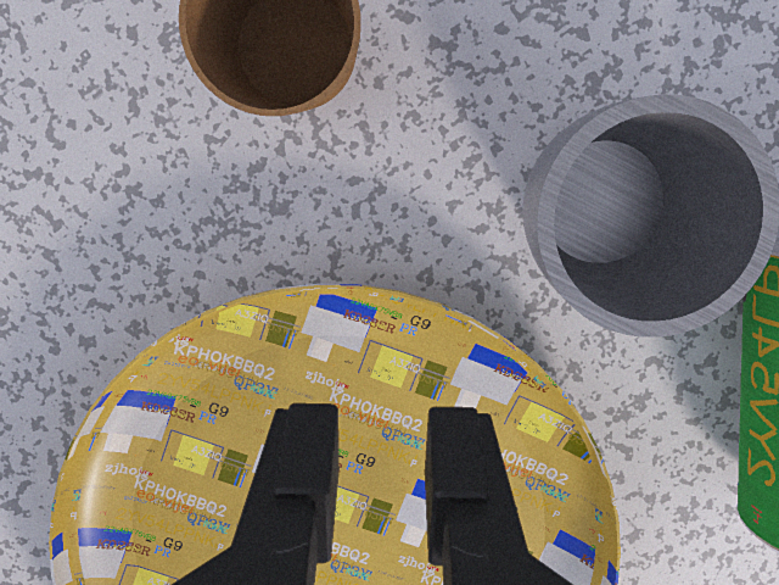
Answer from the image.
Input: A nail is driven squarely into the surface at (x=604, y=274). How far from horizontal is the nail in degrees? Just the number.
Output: 16
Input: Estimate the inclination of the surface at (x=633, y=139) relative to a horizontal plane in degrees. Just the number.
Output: 72
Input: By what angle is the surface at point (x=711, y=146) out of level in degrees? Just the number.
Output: 87
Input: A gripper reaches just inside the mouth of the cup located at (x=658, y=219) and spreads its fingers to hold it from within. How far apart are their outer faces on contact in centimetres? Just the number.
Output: 6
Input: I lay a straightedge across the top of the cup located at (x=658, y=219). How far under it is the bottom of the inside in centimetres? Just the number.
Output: 6
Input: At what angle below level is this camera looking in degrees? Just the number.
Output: 79
